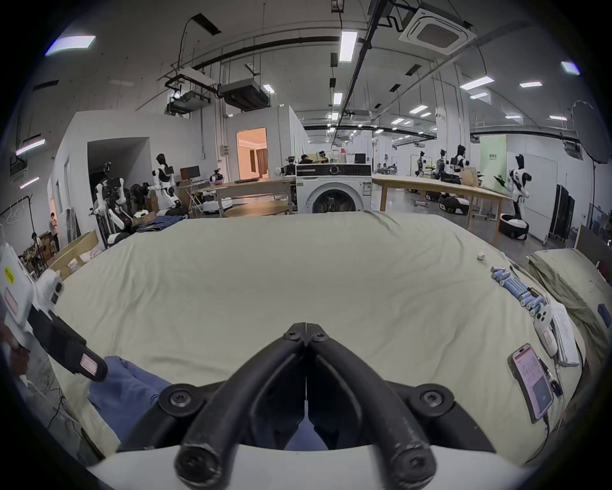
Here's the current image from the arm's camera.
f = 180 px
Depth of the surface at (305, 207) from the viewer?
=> approximately 1.42 metres
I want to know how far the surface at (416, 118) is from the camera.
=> approximately 5.82 metres
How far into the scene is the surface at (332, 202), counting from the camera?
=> approximately 1.41 metres
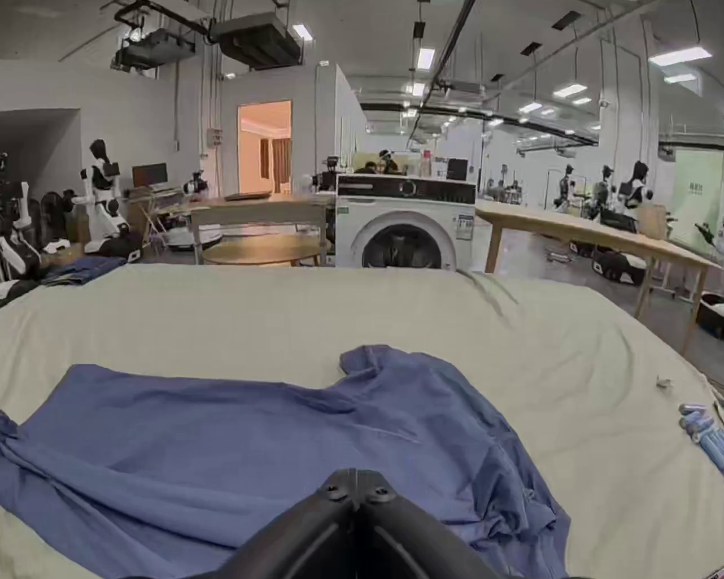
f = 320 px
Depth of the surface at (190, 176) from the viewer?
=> approximately 5.34 metres
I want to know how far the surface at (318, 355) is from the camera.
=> approximately 0.49 metres
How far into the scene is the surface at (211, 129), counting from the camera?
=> approximately 5.41 metres
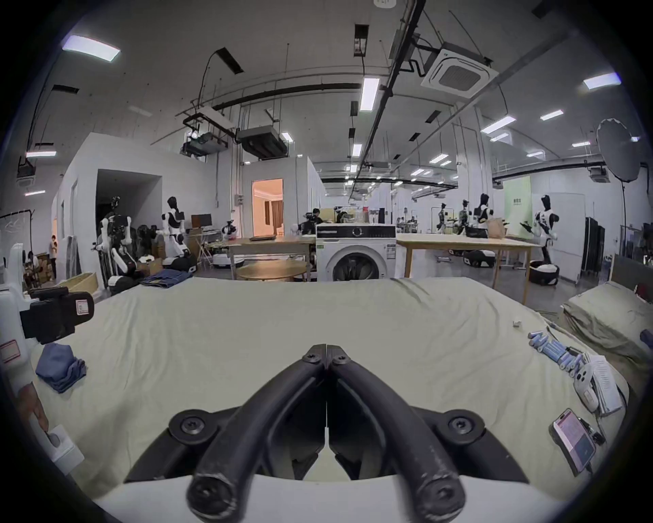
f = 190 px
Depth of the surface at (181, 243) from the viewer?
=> approximately 3.12 metres
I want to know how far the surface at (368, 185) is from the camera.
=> approximately 7.64 metres
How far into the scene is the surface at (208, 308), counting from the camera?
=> approximately 0.64 metres
